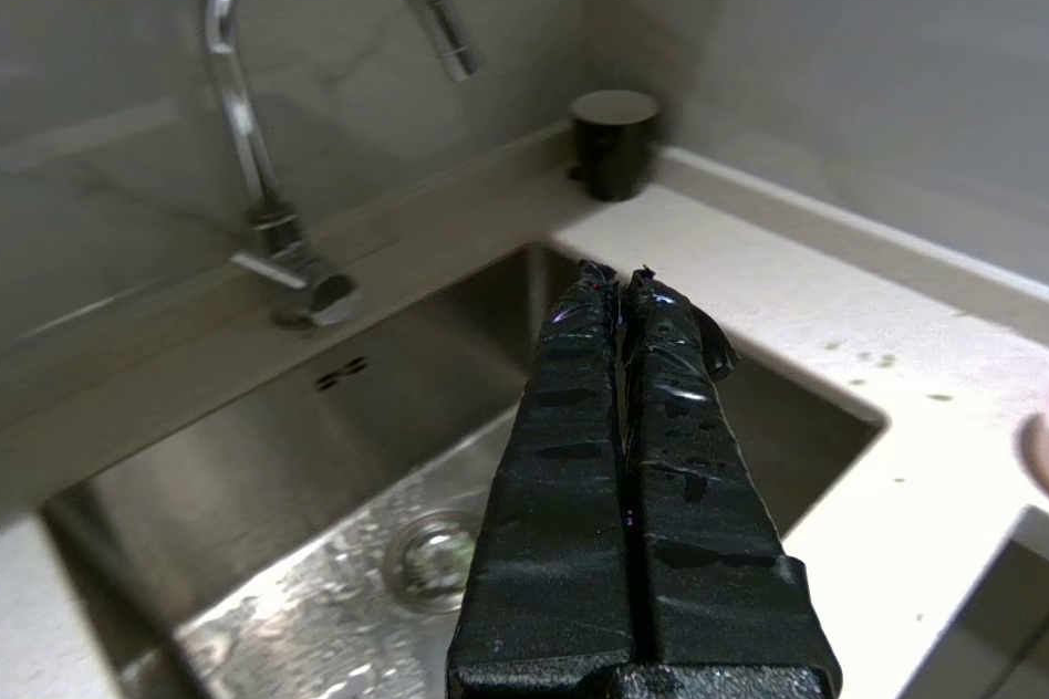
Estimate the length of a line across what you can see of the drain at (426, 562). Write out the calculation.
Physical size ≈ 10.5 cm
Edges: (416, 611), (438, 512)
Size in the image = √((438 - 416)² + (611 - 512)²) = 101 px
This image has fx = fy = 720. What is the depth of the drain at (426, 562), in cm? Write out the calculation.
Distance from the camera = focal length · physical size / size in the image = 720 · 10.5 / 101 = 74.9 cm
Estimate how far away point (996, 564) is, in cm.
53.5
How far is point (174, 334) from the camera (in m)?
0.641
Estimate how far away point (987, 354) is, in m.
0.602
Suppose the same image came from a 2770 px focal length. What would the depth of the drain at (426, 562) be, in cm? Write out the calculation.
Distance from the camera = focal length · physical size / size in the image = 2770 · 10.5 / 101 = 288.0 cm
